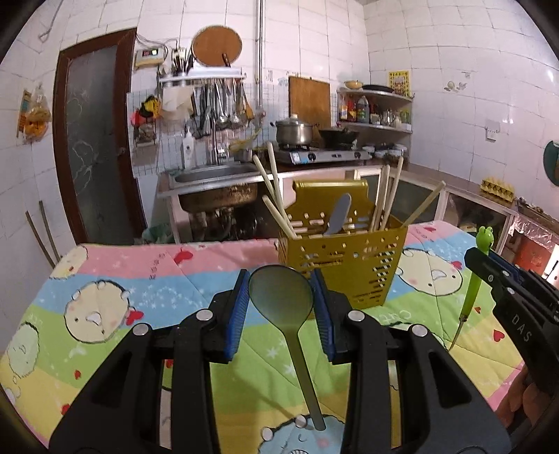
Q1. What's the z-distance of the grey utensil @ 338,215 from the camera?
A. 26.2 centimeters
B. 16.0 centimeters
A1. A

Q2. What's the camera depth reading for the sink @ 213,182?
A. 95.6 centimeters
B. 188.2 centimeters
A2. A

Q3. Give me the range from the camera to the pot @ 293,132.
A. 259.0 centimeters
B. 126.0 centimeters
A3. B

Q4. Is the spot at pixel 426,79 nearer the camera than the grey-green rice spoon @ 282,296 is?
A. Yes
B. No
A4. B

Q5. How far away does the yellow perforated utensil caddy @ 344,263 sit from the point where this was shot?
A. 13.3 centimeters
B. 7.7 centimeters
C. 23.2 centimeters
A5. C

Q6. please estimate depth for the spot at pixel 168,243
A. 64.6 centimeters
B. 113.7 centimeters
C. 20.8 centimeters
D. 36.7 centimeters
A6. B

